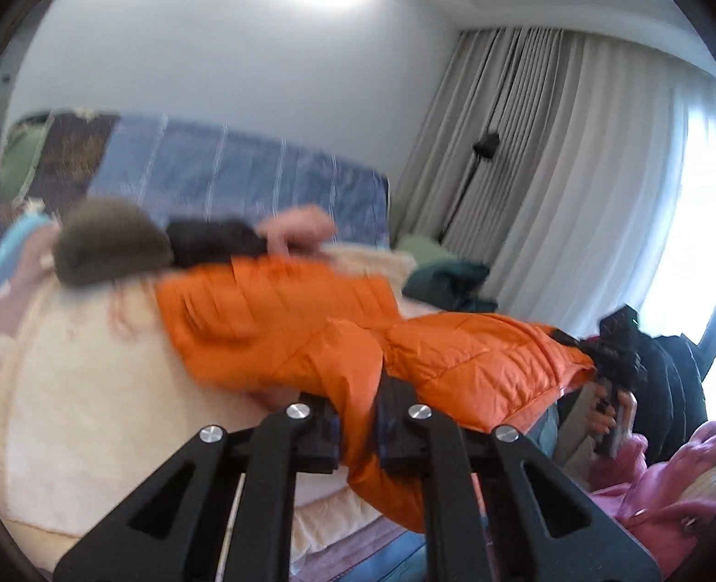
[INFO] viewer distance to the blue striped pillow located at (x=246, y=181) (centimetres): 114.3
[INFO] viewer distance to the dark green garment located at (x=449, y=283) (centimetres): 82.4
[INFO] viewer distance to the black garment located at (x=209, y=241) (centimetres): 54.5
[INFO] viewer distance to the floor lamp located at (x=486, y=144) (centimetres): 116.0
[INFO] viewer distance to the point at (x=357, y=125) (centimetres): 151.8
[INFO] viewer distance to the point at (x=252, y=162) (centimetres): 115.5
